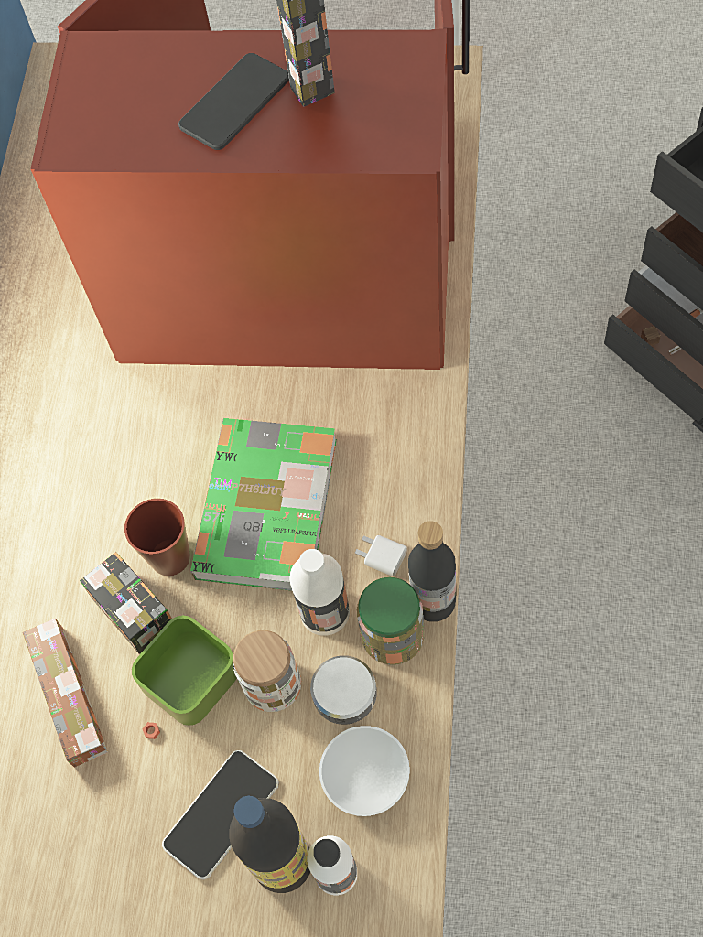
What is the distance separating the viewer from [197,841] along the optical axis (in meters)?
1.651

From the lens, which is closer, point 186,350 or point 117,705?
point 117,705

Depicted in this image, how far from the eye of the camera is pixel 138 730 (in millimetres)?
1729

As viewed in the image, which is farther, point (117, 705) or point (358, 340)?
point (358, 340)

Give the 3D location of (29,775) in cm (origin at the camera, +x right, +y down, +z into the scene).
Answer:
(-41.9, 40.0, 171.2)

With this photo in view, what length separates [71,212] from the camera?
5.430ft

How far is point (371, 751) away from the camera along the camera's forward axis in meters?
1.690

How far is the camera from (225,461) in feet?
6.104

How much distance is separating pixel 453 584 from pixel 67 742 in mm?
536

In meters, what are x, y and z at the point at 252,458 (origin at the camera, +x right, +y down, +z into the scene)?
(-0.141, -0.014, 1.859)

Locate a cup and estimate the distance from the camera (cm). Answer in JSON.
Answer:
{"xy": [158, 533], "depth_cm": 182.6}

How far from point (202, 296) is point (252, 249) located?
0.140 m

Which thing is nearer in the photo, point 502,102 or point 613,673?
point 613,673

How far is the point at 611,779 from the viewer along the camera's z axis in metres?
2.439

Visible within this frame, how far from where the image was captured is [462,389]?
1.924 meters

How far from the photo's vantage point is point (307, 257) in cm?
170.9

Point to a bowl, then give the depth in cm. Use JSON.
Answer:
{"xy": [364, 770], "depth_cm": 168.0}

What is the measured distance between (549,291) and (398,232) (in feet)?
4.391

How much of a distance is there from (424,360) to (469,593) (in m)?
0.820
